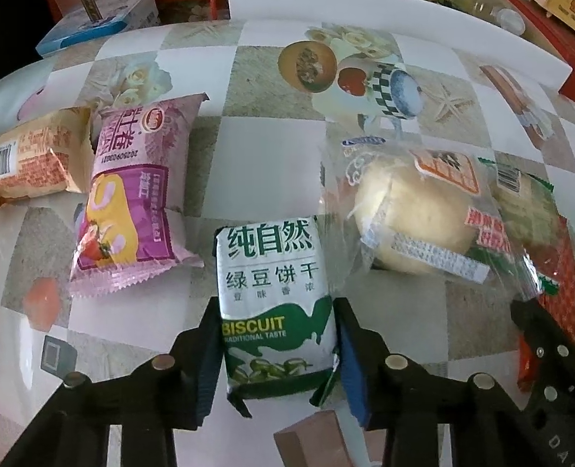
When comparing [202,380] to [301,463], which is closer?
[202,380]

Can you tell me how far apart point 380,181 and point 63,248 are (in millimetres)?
160

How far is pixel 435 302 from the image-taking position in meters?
0.132

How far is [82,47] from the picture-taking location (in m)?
0.190

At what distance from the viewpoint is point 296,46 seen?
187 millimetres

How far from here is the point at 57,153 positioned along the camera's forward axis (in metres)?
0.118

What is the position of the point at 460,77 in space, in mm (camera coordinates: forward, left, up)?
(191, -140, 123)

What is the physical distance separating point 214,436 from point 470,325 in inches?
5.09

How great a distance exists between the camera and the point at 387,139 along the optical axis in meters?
0.164

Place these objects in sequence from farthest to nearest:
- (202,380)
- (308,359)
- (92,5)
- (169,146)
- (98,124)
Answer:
(92,5) > (98,124) > (169,146) > (308,359) > (202,380)

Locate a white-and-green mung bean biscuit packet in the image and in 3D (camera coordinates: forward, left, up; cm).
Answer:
(273,273), at (10.8, 0.5, -1.4)

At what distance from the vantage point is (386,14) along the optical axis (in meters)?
0.213

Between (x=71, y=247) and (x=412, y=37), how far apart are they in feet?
0.990

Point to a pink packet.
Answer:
(133,195)

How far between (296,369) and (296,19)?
0.274 m

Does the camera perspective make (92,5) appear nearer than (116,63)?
No

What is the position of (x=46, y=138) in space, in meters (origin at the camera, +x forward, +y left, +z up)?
(0.115, 0.125, 0.049)

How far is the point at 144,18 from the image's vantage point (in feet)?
0.888

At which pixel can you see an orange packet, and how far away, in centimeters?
(31,161), 11.4 centimeters

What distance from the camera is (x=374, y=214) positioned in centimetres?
11.0

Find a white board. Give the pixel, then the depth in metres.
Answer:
[375, 12], 0.213 metres
